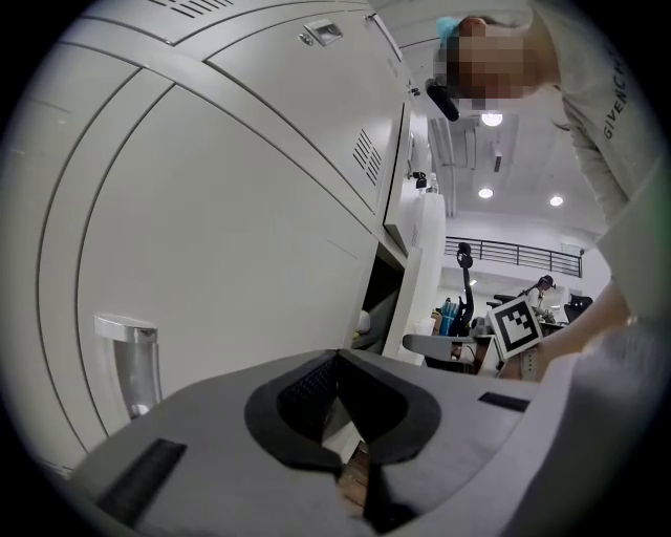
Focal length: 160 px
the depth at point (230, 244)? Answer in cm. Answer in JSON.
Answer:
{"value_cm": 9}
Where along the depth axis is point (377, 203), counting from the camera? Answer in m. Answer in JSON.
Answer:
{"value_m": 0.24}
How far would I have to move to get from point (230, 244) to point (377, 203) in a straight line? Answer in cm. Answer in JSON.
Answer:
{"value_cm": 22}
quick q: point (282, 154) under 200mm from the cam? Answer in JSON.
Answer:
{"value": true}
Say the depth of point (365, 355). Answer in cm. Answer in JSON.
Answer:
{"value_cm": 10}
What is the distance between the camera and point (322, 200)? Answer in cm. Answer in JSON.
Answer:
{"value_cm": 15}
